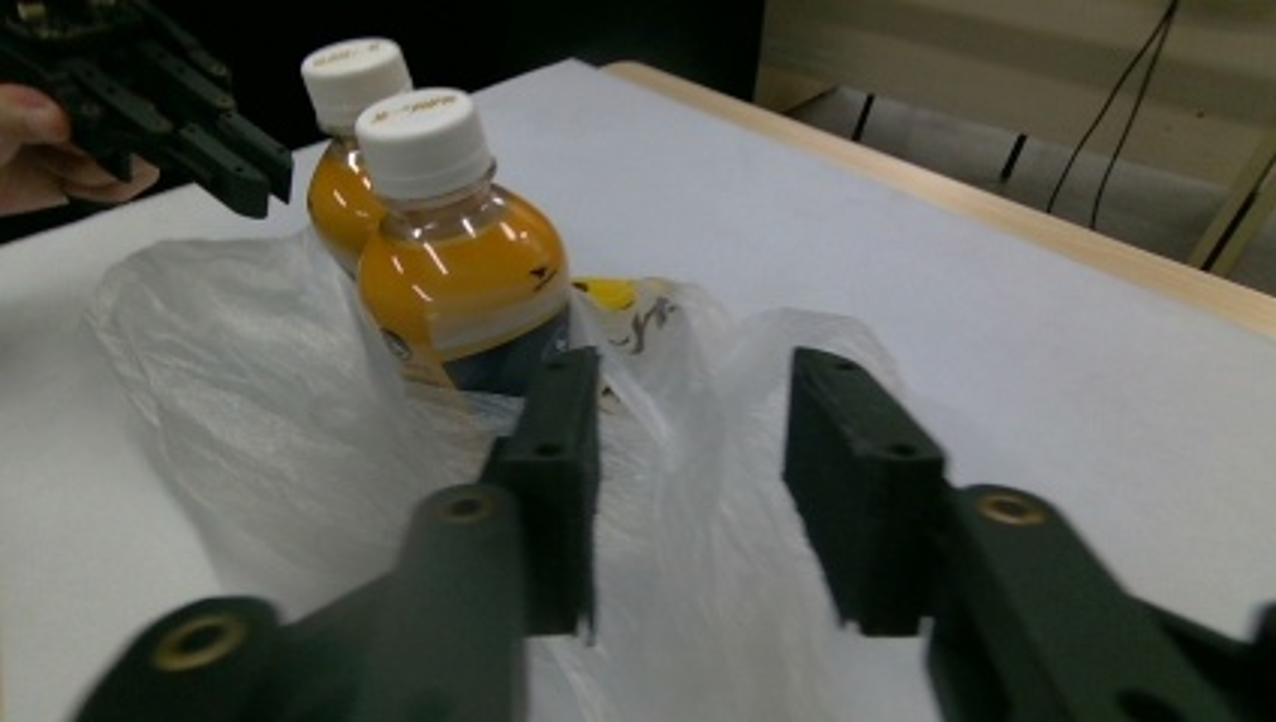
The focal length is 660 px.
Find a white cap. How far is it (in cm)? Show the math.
Location: (356, 73)
Edge pixels: (312, 96), (403, 65)
Apparent size = √((403 − 312)² + (96 − 65)²) = 96 px
Actual size ≈ 2.9 cm
Depth = focal length × actual size / apparent size = 660 × 2.9 / 96 = 19.9 cm
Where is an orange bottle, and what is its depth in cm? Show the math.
Location: (461, 263)
Edge pixels: (459, 91), (465, 388)
Apparent size = √((465 − 459)² + (388 − 91)²) = 297 px
Actual size ≈ 7.6 cm
Depth = focal length × actual size / apparent size = 660 × 7.6 / 297 = 16.9 cm
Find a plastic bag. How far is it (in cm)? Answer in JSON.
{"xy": [302, 452], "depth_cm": 29.7}
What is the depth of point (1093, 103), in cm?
124.3
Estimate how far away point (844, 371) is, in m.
0.093
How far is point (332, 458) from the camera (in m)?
0.293
